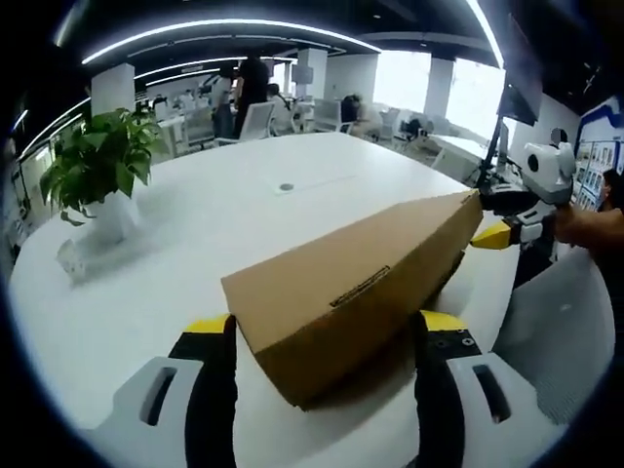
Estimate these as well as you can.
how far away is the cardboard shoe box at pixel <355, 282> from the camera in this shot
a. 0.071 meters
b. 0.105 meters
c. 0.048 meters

b

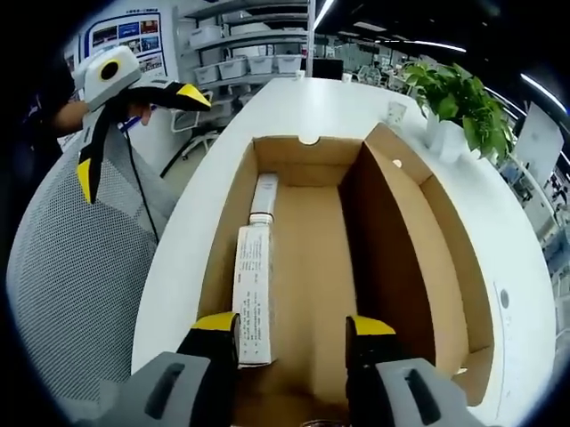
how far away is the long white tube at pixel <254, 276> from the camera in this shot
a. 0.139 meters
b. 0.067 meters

a

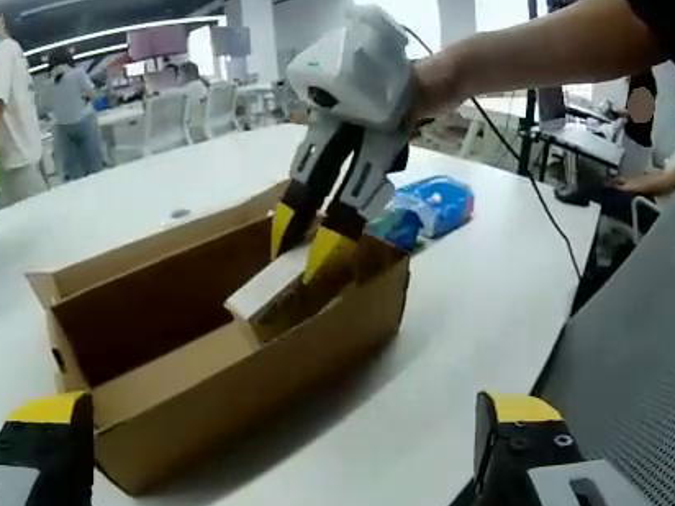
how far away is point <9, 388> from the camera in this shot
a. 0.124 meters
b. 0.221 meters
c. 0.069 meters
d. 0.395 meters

b

